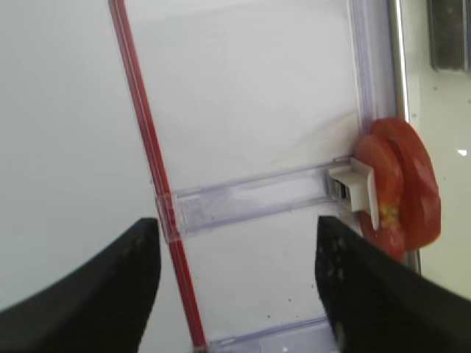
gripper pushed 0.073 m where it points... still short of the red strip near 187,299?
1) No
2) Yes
2
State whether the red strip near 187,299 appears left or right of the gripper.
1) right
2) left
2
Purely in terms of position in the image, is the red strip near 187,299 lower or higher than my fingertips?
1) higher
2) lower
2
